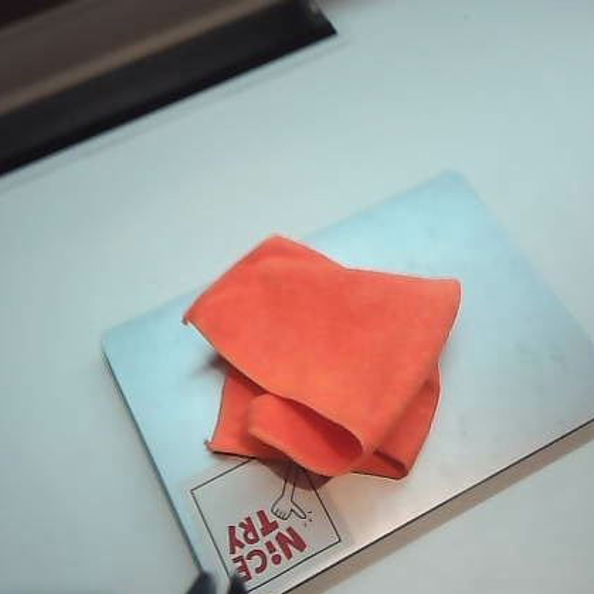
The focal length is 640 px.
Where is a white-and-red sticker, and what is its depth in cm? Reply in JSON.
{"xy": [268, 526], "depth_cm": 43.7}
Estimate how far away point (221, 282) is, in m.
0.46
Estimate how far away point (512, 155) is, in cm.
57.4
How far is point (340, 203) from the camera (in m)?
0.56
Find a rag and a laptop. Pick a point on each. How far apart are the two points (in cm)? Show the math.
Rag: pixel (335, 356), depth: about 43.7 cm
Laptop: pixel (512, 356), depth: about 47.9 cm
Gap across the image: about 13.5 cm
Depth gap = 47.9 - 43.7 = 4.2 cm
Straight-line distance = sqrt(gap across the image^2 + depth gap^2) = sqrt(13.5^2 + 4.2^2) = 14.1 cm
